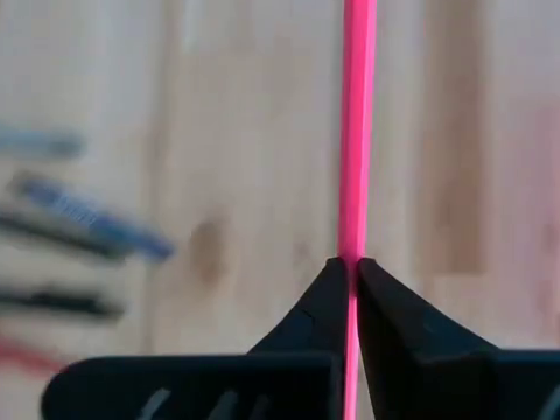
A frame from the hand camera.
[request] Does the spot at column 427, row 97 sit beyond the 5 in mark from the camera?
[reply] yes
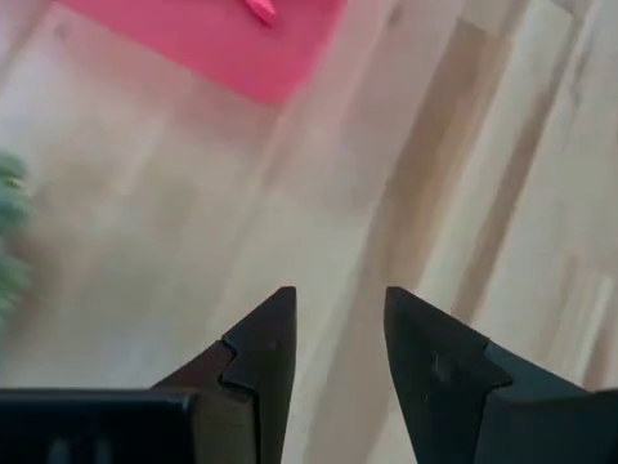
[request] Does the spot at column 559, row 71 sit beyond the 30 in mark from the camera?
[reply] no
